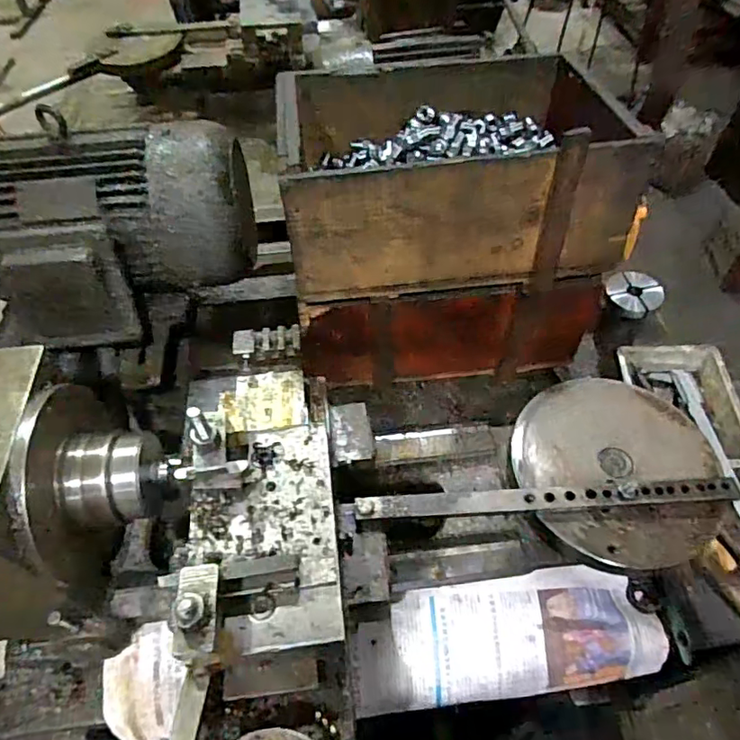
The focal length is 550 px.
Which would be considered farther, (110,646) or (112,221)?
(112,221)

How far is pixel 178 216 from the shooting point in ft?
1.990

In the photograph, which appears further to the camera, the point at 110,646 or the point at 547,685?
the point at 547,685

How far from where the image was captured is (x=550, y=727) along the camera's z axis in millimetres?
546

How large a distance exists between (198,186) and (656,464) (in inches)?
21.21

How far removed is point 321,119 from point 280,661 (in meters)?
0.579

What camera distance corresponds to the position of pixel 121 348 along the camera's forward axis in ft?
2.194

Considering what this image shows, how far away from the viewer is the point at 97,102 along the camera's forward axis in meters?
1.278

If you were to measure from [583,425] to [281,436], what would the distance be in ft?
0.955

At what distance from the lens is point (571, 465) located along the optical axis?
515 mm

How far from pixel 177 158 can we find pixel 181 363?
0.307 metres

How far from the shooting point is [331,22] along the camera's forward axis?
119.5 cm

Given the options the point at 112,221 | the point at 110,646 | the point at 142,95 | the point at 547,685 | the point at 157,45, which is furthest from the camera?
the point at 142,95

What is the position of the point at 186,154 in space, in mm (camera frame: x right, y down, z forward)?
(-197, -232, 596)

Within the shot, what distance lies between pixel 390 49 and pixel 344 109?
287mm

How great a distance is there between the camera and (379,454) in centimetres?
56.1

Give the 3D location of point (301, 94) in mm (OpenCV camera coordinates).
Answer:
(-81, -324, 653)

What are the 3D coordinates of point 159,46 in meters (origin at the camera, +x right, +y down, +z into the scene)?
(-0.424, -0.652, 1.117)

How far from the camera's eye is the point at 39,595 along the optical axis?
15.24 inches

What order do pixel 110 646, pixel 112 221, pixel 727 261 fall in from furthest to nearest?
pixel 727 261, pixel 112 221, pixel 110 646

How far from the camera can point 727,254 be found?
1856 mm

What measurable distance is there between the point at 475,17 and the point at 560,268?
818 mm
